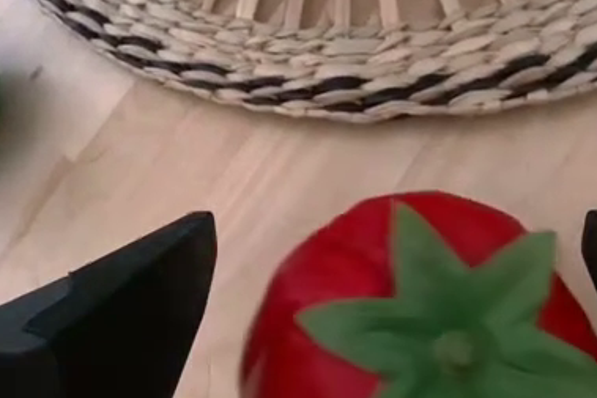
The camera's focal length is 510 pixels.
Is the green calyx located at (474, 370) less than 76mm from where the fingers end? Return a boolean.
true
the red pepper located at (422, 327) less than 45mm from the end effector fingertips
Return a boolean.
true
